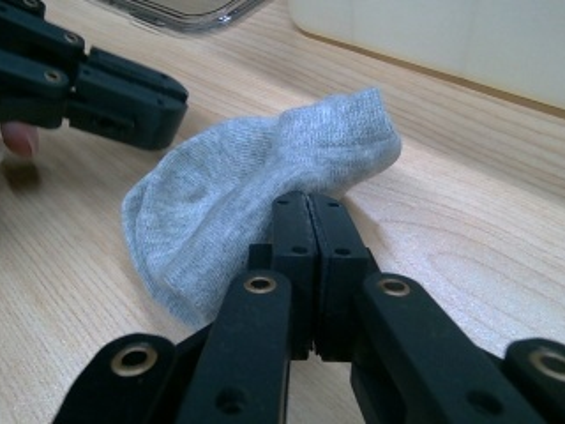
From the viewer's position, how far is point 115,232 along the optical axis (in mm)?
154

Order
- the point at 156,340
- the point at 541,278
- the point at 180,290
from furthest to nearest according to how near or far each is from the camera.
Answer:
the point at 541,278 > the point at 180,290 > the point at 156,340

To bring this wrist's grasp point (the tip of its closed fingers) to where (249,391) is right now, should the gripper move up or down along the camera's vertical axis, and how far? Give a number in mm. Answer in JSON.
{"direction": "down", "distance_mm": 16}

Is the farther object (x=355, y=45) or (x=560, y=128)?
(x=355, y=45)

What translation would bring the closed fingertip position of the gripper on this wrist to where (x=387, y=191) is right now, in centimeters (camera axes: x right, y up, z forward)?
(3.3, 1.4, 3.3)

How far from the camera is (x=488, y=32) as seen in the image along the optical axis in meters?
0.147

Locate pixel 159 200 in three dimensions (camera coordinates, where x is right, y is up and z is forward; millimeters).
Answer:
(-37, 3, 114)

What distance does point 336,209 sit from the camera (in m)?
0.090

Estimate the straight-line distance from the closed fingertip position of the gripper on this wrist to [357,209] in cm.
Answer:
3.8

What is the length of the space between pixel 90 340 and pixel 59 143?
115 mm

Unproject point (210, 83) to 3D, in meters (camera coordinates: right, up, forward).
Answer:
(-0.039, 0.069, 0.205)

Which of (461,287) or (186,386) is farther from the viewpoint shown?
(461,287)

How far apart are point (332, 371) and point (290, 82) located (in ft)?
0.462

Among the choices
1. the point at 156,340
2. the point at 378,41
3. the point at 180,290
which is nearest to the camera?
the point at 156,340

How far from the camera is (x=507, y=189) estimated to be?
0.453 feet

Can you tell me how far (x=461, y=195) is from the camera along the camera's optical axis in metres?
0.140

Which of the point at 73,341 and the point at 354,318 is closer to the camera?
the point at 354,318

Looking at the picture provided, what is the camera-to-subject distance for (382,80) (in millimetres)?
184

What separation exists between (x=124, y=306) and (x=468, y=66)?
0.167 metres

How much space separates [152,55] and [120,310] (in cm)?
16.5

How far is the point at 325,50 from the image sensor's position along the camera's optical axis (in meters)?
0.207

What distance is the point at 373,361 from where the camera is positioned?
0.226ft

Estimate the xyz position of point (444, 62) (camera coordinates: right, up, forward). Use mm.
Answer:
(70, 65, 169)

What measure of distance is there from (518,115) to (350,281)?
0.129 meters

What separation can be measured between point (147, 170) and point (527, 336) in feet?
0.505

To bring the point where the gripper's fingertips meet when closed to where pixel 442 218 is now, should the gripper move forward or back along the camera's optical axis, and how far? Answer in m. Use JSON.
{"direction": "forward", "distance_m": 0.023}

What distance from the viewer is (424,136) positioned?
159 millimetres
